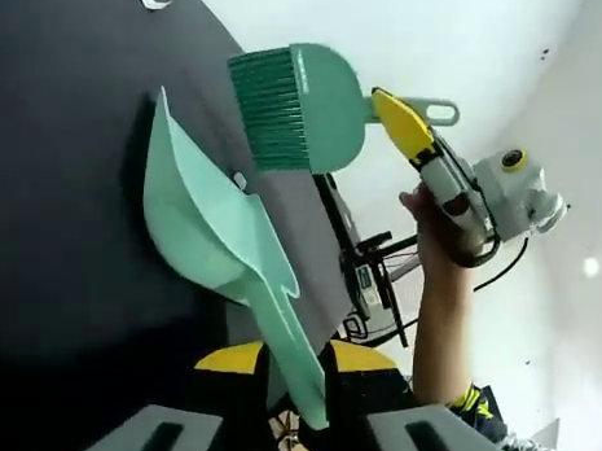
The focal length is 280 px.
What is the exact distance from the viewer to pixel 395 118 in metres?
0.182

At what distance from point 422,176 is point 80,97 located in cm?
22.7

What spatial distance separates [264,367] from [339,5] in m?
0.795

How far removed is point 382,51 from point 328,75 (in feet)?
2.594

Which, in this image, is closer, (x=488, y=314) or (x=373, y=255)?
(x=373, y=255)

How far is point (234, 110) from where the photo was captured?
0.338 metres

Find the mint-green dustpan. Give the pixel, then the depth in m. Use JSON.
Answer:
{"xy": [205, 227], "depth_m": 0.101}

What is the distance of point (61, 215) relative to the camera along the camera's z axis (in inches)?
2.82

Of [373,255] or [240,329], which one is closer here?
[240,329]

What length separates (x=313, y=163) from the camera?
0.246m

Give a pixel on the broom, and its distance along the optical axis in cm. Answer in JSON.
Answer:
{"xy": [302, 110], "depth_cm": 21.3}

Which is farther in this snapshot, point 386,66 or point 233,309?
point 386,66

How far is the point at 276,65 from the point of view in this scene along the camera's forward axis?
0.626 ft

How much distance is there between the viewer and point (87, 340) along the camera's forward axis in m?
0.065

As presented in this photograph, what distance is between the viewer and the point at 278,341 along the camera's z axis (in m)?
0.113

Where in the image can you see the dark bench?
[30, 167]

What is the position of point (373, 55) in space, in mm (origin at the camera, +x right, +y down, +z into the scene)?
(249, -574, 776)

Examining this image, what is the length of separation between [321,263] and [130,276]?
38.7cm

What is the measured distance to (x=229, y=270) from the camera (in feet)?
0.378

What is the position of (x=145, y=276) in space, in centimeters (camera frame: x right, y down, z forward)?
(-6.8, 2.3, 10.6)
